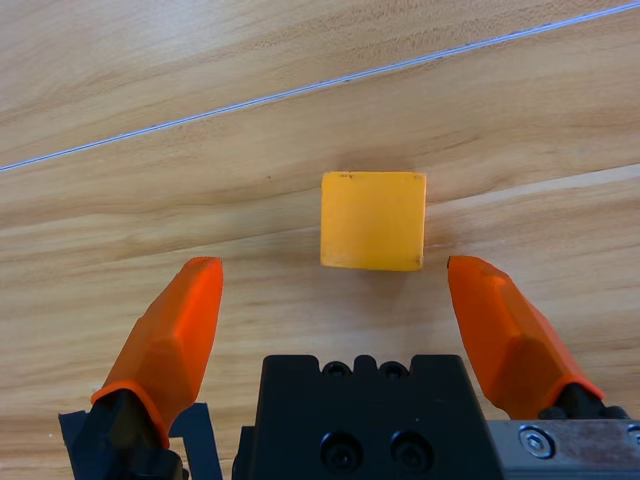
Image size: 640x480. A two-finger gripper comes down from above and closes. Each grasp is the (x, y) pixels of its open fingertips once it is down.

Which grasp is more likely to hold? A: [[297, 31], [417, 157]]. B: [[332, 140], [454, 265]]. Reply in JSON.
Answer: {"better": "B", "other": "finger_hits_object"}

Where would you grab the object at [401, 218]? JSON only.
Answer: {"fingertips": [[311, 217], [446, 219]]}

